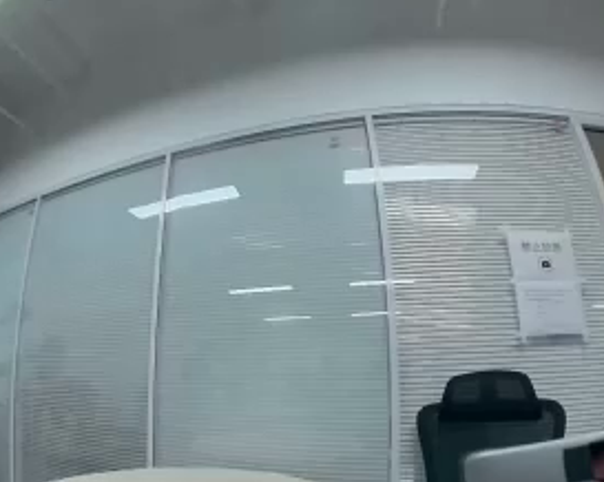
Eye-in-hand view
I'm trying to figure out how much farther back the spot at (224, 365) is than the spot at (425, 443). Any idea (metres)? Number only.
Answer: 0.30
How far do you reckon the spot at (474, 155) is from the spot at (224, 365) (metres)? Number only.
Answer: 1.54
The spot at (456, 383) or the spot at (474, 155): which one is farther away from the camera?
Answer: spot at (474, 155)
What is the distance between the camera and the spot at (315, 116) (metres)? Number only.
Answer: 1.81
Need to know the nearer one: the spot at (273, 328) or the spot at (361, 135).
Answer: spot at (273, 328)
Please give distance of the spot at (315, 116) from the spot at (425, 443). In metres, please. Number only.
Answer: 1.61
